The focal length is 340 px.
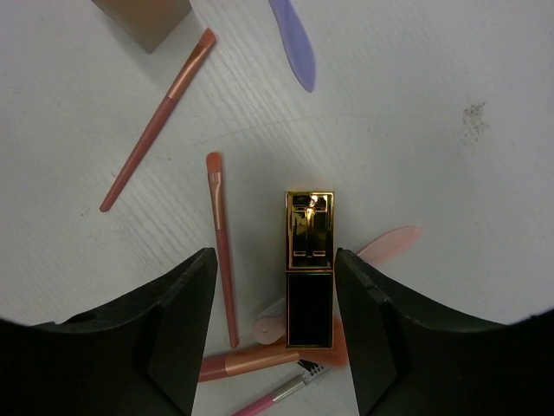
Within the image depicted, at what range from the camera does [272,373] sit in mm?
190

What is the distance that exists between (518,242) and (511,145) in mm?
54

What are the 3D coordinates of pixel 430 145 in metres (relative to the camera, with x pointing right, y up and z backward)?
(0.081, 0.032, -0.176)

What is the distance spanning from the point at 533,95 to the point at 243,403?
0.229 m

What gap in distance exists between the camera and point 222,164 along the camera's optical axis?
0.171 m

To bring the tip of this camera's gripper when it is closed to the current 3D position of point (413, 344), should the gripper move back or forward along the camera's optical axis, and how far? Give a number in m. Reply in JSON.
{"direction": "back", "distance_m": 0.087}

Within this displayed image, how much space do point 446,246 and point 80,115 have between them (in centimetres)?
20.0

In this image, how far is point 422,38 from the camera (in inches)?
6.62

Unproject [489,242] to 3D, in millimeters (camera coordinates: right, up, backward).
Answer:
(119, -20, -186)

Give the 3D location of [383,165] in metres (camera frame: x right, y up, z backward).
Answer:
(0.057, 0.021, -0.177)

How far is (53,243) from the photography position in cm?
17.3

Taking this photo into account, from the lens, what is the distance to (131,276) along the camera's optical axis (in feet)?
0.583

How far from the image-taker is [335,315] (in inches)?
7.25

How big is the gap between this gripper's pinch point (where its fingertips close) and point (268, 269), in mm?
35

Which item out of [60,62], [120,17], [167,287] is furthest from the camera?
[60,62]

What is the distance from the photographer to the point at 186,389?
10.2 centimetres

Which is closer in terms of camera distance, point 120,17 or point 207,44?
point 120,17

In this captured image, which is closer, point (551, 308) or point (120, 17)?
point (120, 17)

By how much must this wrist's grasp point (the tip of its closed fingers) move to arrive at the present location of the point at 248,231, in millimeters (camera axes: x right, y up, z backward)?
(-13, 8, -29)

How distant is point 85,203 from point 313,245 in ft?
0.380

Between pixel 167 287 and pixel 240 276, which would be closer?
pixel 167 287

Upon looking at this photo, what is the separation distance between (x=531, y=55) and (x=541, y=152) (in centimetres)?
5.1

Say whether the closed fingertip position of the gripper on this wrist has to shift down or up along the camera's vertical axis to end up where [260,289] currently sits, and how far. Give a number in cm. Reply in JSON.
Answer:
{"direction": "down", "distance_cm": 2.3}

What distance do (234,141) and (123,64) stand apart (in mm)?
64

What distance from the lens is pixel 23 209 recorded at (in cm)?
16.9

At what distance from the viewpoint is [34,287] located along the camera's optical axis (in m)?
0.176

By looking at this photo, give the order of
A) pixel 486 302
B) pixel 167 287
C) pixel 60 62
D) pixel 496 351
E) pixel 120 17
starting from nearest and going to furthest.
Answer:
pixel 496 351 → pixel 167 287 → pixel 120 17 → pixel 60 62 → pixel 486 302
